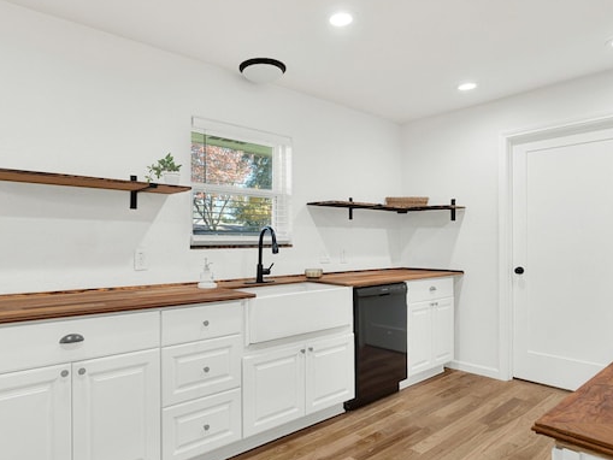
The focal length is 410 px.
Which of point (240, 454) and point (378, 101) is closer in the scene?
point (240, 454)

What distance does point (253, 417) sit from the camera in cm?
235

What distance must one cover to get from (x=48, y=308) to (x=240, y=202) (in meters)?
1.72

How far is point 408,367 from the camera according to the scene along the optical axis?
3.47m

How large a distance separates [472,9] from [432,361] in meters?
2.80

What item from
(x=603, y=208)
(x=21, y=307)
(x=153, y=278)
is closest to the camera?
(x=21, y=307)

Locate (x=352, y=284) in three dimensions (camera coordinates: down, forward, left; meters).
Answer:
(0.40, 3.01, -0.33)

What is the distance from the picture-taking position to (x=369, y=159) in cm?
428

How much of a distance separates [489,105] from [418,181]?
97 centimetres

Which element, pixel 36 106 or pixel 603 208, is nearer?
pixel 36 106

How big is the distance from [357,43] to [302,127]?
1002 millimetres

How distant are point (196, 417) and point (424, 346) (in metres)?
2.25

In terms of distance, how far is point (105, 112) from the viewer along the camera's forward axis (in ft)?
8.09

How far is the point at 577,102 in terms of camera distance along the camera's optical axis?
11.4 feet

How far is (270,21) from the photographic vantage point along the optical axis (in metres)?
2.42

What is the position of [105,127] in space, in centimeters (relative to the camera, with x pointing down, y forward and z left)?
(-64, 246, 126)

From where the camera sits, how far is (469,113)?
4.12 m

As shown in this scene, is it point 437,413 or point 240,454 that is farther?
point 437,413

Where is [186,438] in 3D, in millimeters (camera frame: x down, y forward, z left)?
(1093, 2056, 631)

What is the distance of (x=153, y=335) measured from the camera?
196cm

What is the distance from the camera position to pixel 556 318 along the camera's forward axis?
363 cm

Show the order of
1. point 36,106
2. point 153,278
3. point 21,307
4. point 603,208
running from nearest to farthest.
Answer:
1. point 21,307
2. point 36,106
3. point 153,278
4. point 603,208

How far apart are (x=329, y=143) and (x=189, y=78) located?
148 centimetres
